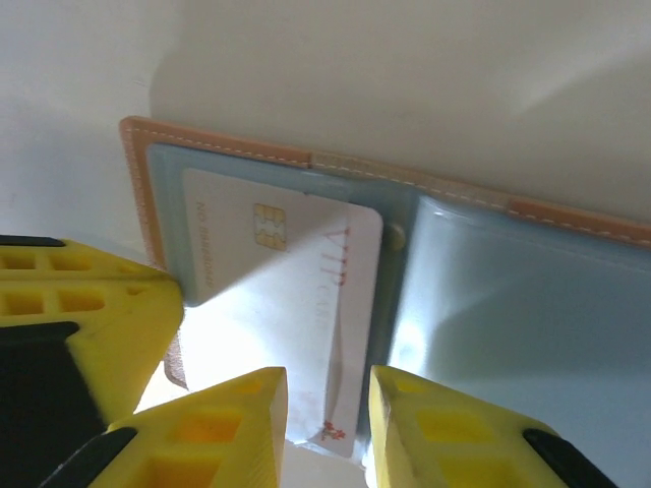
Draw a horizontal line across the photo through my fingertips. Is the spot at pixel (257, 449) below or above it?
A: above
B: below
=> B
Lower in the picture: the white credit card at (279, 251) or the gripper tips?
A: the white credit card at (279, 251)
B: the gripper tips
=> B
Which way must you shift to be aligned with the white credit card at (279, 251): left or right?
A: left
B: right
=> A
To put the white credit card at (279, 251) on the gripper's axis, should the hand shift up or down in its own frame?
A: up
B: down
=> A
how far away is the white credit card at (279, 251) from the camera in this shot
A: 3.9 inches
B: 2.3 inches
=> A
